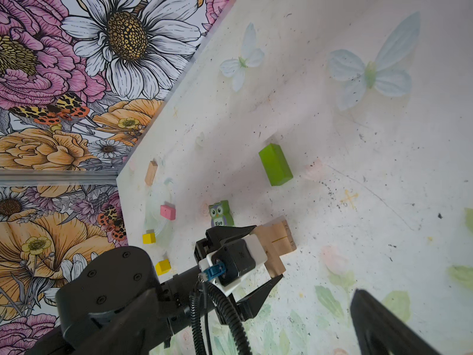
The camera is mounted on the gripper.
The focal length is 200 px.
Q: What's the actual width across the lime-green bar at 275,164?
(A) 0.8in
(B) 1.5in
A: (B) 1.5in
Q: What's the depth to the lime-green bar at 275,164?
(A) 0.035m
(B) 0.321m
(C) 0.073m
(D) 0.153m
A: (B) 0.321m
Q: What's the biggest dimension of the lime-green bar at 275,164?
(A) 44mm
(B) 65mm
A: (B) 65mm
